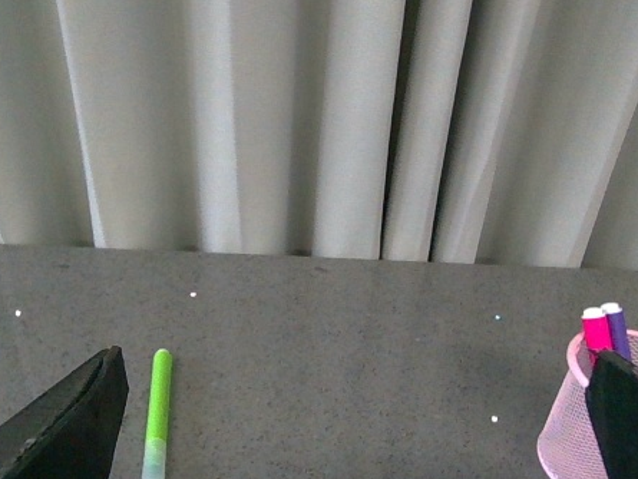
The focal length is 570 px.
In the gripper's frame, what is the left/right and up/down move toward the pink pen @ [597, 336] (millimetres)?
right: 190, down: 169
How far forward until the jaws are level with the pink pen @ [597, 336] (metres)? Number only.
0.223
